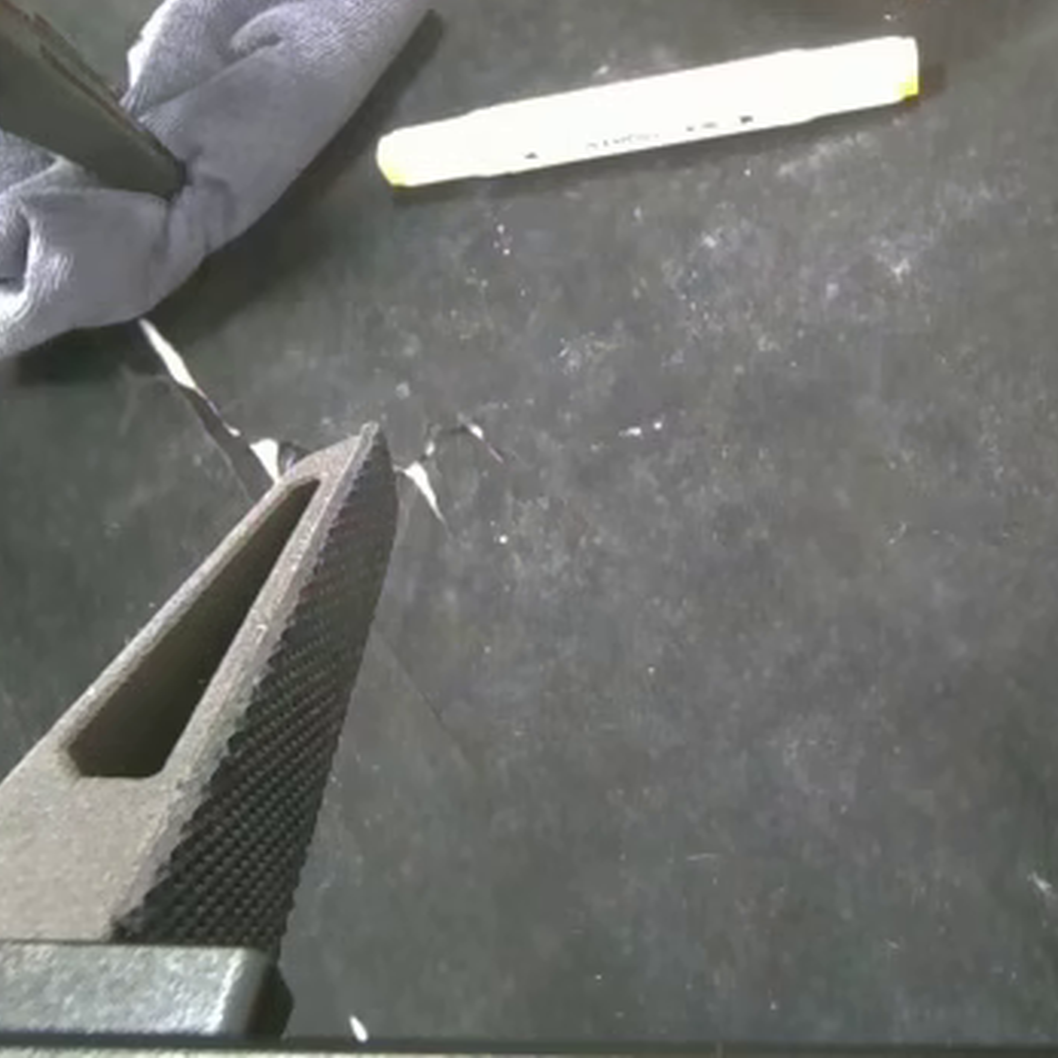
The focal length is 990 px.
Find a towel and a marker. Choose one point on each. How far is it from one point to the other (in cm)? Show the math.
Towel: at (254, 108), depth ≈ 29.4 cm
Marker: at (638, 114), depth ≈ 27.1 cm
Difference in the image plane ≈ 11.6 cm
Depth difference = 29.4 - 27.1 = 2.3 cm
Distance = √(difference in the image plane² + depth difference²) = √(11.6² + 2.3²) = 11.8 cm
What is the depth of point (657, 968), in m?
0.19
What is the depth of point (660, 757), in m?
0.21
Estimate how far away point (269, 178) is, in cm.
30.0
